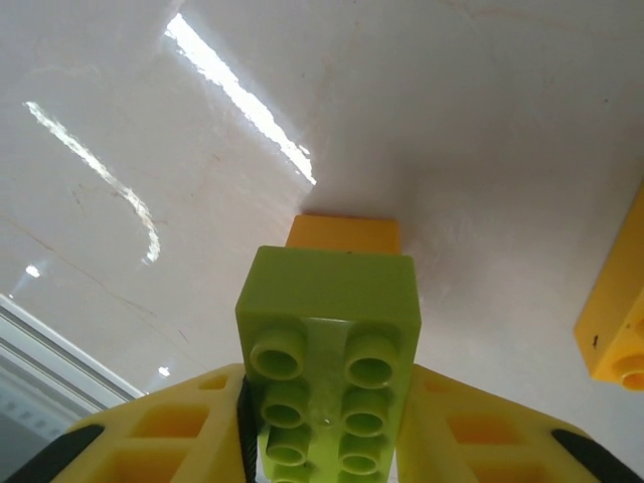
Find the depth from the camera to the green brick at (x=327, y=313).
approximately 7.0 cm
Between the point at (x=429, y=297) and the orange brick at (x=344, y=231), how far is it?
approximately 4.1 cm
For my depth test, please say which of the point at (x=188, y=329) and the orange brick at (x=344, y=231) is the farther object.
the point at (x=188, y=329)
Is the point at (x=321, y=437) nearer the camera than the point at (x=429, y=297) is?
yep
